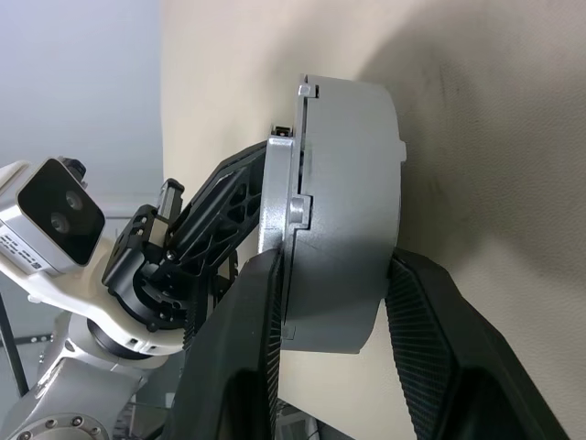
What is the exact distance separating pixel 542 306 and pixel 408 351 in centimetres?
4.3

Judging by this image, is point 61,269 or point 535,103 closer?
point 535,103

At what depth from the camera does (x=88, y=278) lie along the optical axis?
155mm

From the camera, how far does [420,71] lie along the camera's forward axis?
123 millimetres

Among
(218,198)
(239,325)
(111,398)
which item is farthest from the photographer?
(111,398)

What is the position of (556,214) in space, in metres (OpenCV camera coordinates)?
(0.066, -0.001, 0.088)

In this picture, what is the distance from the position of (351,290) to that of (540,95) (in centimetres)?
6.8

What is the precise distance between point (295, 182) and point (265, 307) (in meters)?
0.03

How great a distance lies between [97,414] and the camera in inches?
7.71

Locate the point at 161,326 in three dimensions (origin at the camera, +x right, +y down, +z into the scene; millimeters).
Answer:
(-58, 48, 164)

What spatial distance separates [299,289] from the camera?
89mm

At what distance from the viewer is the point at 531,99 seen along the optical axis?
0.09 metres

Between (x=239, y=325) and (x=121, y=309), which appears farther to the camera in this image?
(x=121, y=309)

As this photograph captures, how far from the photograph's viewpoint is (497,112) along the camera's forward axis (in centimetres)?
10.0

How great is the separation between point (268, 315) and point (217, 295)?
97 mm

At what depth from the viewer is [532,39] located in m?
0.09

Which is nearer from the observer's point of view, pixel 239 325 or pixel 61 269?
pixel 239 325

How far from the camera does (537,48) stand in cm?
9.0

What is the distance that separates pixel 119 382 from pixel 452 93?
21.3 centimetres

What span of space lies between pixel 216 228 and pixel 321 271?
0.218 ft

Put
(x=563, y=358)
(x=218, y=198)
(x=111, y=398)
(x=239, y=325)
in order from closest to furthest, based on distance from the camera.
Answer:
1. (x=239, y=325)
2. (x=563, y=358)
3. (x=218, y=198)
4. (x=111, y=398)

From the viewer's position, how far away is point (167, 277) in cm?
15.3

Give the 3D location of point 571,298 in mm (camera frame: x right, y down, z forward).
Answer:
(69, 19, 87)
